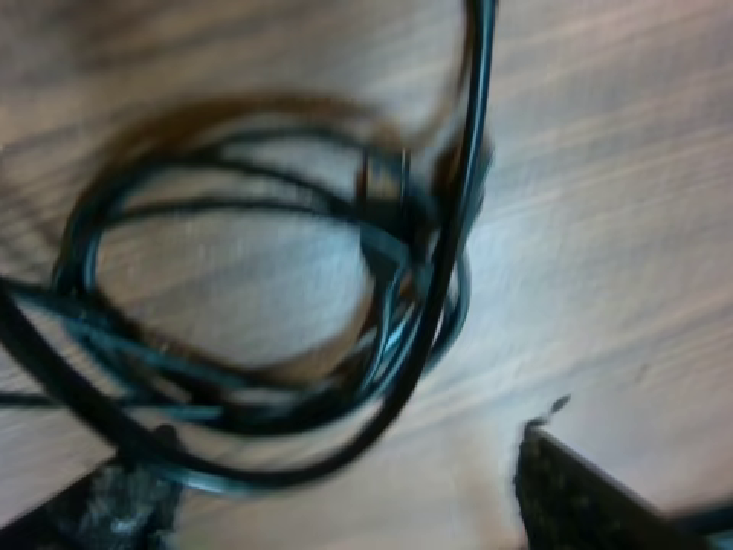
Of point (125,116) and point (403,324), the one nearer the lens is point (125,116).
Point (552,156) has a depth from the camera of 15.3 cm.
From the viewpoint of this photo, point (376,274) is 17.3 cm away.
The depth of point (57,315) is 16.5 cm.
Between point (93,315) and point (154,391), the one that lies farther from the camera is point (154,391).
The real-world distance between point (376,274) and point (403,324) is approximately 2.5 cm.
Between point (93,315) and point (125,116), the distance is 7.3 cm.
